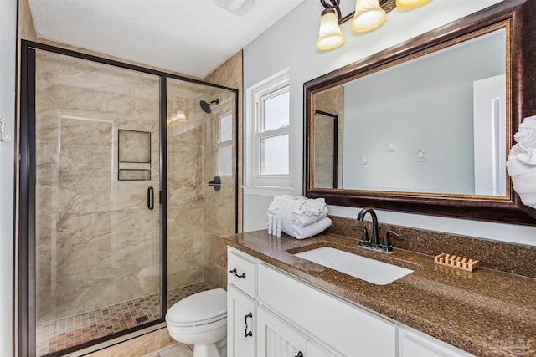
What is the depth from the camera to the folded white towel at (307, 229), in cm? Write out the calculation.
Edge pixels: (282, 231), (331, 220)
True span parallel to the image plane: about 27.0 cm
Apparent span = sqrt((331 - 282)^2 + (231 - 220)^2) = 50 px
Focal length: about 270 px
Depth = focal length * true span / apparent span = 270 * 27.0 / 50 = 145.8 cm
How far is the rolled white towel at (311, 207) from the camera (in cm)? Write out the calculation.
Edge pixels: (295, 207), (326, 207)
True span parallel to the image plane: about 16.4 cm
Apparent span = 326 - 295 = 31 px
Depth = focal length * true span / apparent span = 270 * 16.4 / 31 = 142.8 cm
